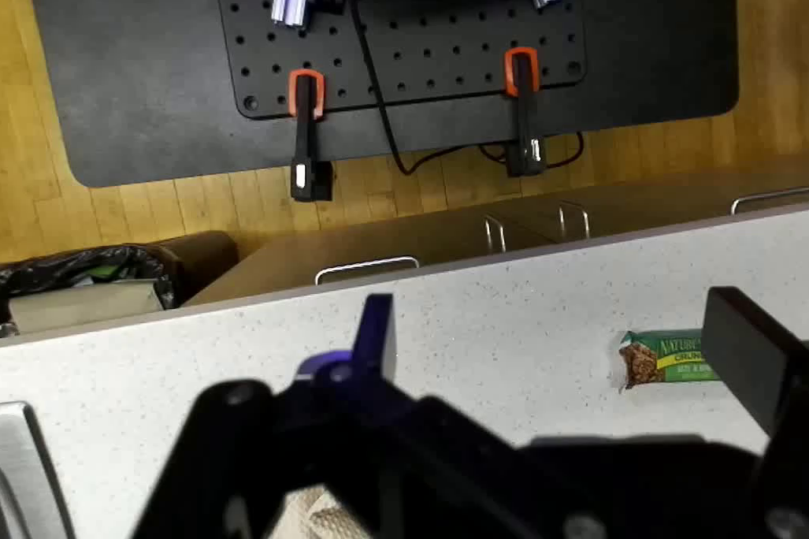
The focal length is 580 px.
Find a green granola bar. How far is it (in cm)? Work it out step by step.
Pixel: (662, 354)
Edge pixels: (665, 330), (670, 382)
Size in the image = √((670 - 665)² + (382 - 330)²) = 52 px
Actual size ≈ 4.5 cm
Distance = focal length · actual size / size in the image = 580 · 4.5 / 52 = 50.2 cm
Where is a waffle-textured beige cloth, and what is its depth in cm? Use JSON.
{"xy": [315, 518], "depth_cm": 40.8}
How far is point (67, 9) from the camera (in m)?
0.455
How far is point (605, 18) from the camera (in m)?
0.514
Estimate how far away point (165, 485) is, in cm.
8.7
